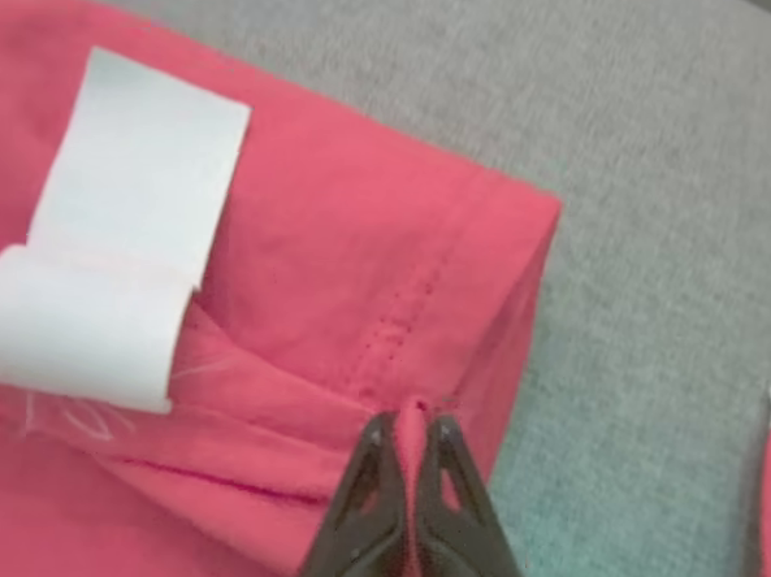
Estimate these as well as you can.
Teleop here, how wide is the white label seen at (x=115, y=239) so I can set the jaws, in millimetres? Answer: My estimate is 27 millimetres.
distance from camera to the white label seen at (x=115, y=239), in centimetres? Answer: Looks like 10.1 centimetres.
